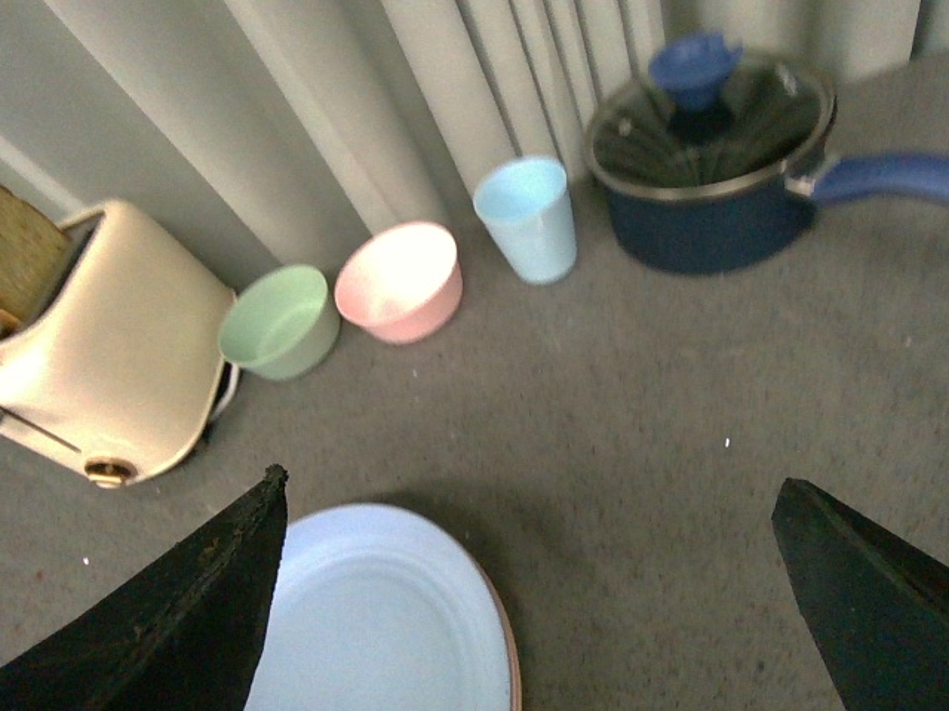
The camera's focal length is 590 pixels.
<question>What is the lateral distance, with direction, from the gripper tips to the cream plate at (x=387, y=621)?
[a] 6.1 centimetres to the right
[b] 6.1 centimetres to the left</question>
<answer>[b] 6.1 centimetres to the left</answer>
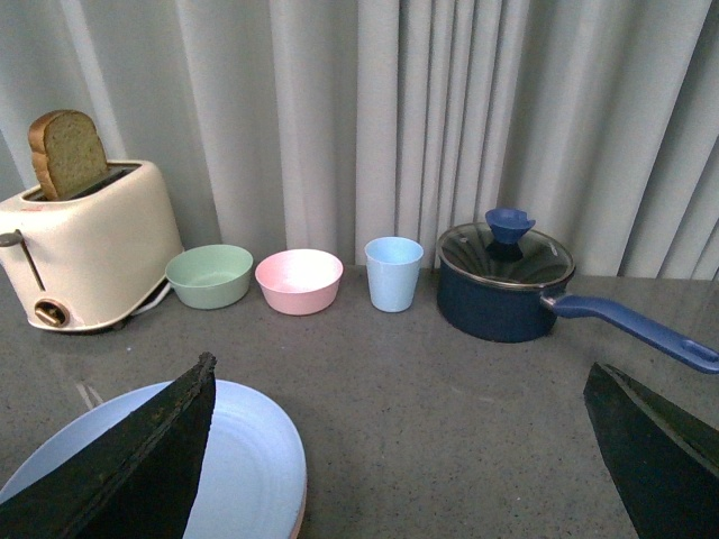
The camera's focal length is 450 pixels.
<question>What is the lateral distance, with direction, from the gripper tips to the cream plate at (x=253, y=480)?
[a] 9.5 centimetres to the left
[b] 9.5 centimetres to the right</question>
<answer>[a] 9.5 centimetres to the left</answer>
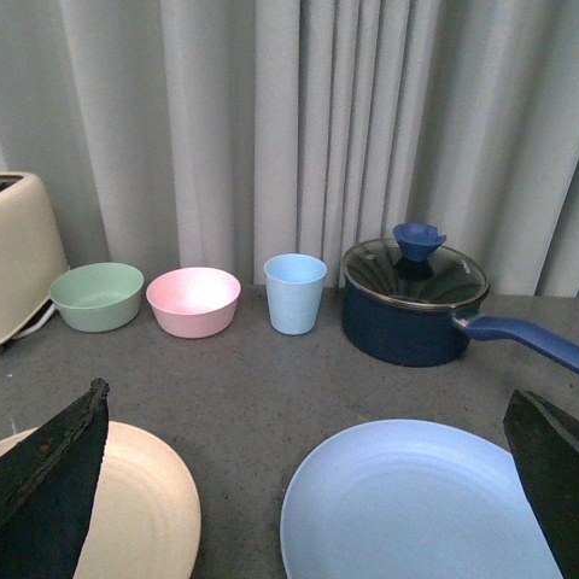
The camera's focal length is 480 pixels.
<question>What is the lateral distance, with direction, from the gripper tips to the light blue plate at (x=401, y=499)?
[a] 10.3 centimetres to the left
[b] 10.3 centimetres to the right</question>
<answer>[b] 10.3 centimetres to the right</answer>
